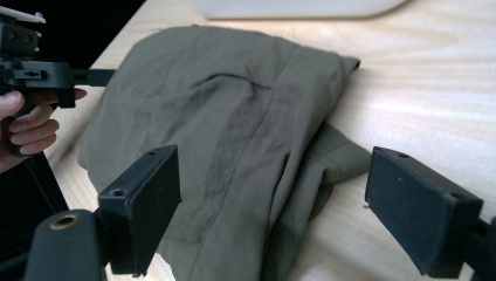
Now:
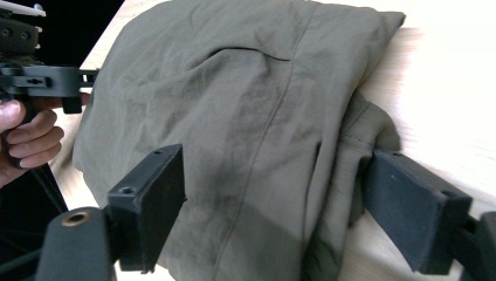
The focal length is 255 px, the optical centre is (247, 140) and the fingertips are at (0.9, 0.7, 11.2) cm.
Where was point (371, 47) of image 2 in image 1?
[330, 86]
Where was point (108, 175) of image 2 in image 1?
[112, 172]
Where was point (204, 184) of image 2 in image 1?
[196, 180]
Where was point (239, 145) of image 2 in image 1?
[226, 152]
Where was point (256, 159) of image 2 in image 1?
[239, 163]
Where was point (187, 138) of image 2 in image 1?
[185, 144]
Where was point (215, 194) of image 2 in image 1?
[205, 189]
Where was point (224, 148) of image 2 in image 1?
[214, 153]
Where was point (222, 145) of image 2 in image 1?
[213, 150]
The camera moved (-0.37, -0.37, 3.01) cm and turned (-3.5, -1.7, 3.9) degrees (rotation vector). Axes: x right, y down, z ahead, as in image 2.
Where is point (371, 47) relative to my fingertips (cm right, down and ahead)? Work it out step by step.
In image 1: (330, 86)
Lens distortion: small
With the camera's turn undone = (330, 86) rotated by (3.5, 1.7, -3.9) degrees = (335, 63)
Parallax in x = 335 − 371 = -36 px
Pixels from centre = 335 − 247 = 88 px
Depth = (focal length × move right − pixels from centre × move ahead) ÷ parallax = (255 × (-0.37) − 88 × 3.01) ÷ (-36) = (-94.35 − 264.88) ÷ (-36) = -359.23 ÷ (-36) = 10.0 cm
Right of the camera = (x − centre x) × depth ÷ focal length = (371 − 247) × 10.0 ÷ 255 = 4.9 cm
Down from the camera = (y − centre y) × depth ÷ focal length = (47 − 140) × 10.0 ÷ 255 = -3.6 cm
Offset = (right, down, depth) − fingertips = (4.9, -3.6, 10.0) − (0.9, 0.7, 11.2) = (4.0, -4.3, -1.2) cm
If I closed now, would that point be between the fingertips? no
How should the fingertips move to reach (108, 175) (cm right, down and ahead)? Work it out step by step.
In image 1: (112, 172)
Lens distortion: small
With the camera's turn undone = (112, 172) rotated by (3.5, 1.7, -3.9) degrees = (124, 165)
Parallax in x = 124 − 108 = 16 px
Pixels from centre = 124 − 247 = -123 px
Depth = (focal length × move right − pixels from centre × move ahead) ÷ parallax = (255 × (-0.37) − (-123) × 3.01) ÷ 16 = (-94.35 − (-370.23)) ÷ 16 = 275.88 ÷ 16 = 17.2 cm
Right of the camera = (x − centre x) × depth ÷ focal length = (108 − 247) × 17.2 ÷ 255 = -9.4 cm
Down from the camera = (y − centre y) × depth ÷ focal length = (175 − 140) × 17.2 ÷ 255 = 2.4 cm
Offset = (right, down, depth) − fingertips = (-9.4, 2.4, 17.2) − (0.9, 0.7, 11.2) = (-10.3, 1.7, 6.0) cm
If I closed now, would that point be between the fingertips? no
